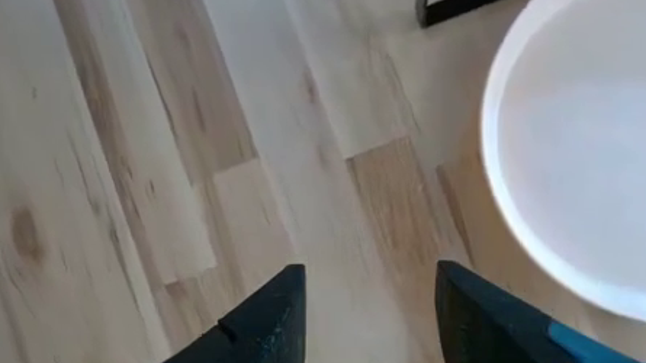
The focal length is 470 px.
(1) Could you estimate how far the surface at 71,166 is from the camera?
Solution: about 28.4 cm
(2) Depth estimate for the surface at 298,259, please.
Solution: about 26.2 cm
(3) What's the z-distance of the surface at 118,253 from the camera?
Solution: about 27.7 cm
